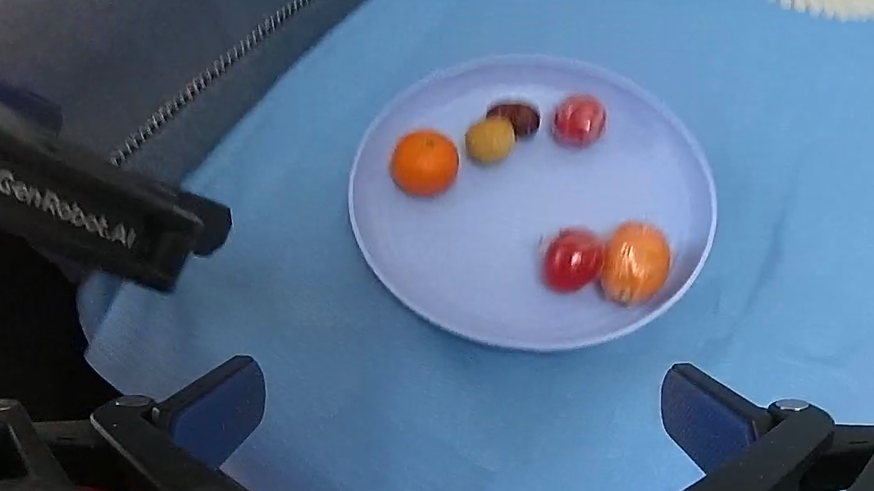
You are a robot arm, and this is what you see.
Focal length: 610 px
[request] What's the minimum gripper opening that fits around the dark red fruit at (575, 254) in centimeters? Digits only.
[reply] 3.1
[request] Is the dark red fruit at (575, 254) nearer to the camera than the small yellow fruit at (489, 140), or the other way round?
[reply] dark red fruit
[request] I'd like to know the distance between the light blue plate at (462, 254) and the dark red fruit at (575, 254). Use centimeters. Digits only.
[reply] 6.3
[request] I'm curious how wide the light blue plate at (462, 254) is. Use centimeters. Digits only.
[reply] 20.1
